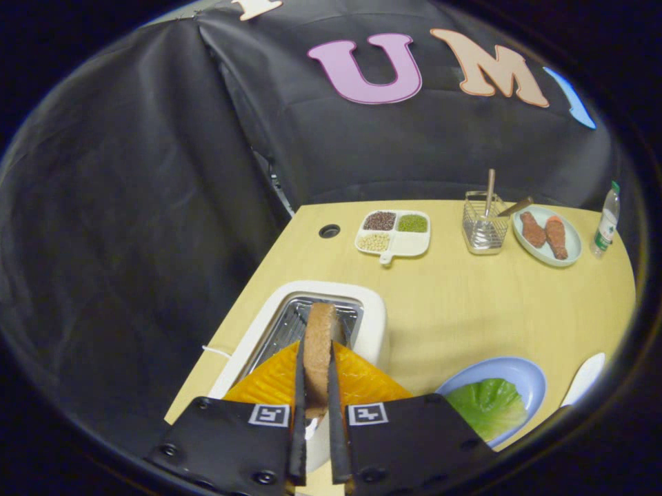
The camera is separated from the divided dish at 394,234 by 19.3 inches.
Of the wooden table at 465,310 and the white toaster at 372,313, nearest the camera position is the white toaster.
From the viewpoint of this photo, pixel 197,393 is 11.0 inches away.
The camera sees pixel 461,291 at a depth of 13.7 inches.
